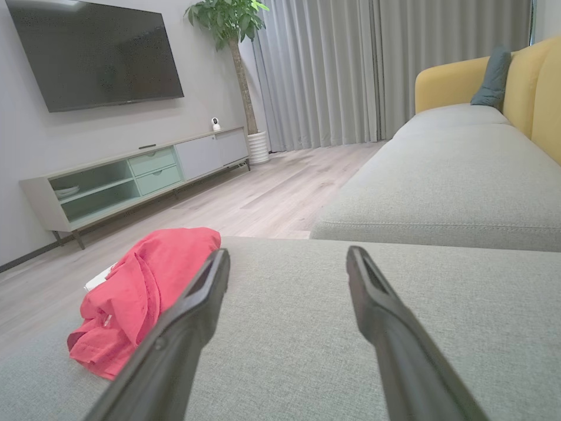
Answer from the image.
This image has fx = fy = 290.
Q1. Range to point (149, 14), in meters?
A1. 2.68 m

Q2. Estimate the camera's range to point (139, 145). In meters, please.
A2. 2.66 m

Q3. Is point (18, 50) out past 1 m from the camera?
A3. Yes

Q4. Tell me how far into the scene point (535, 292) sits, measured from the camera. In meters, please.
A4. 0.26 m

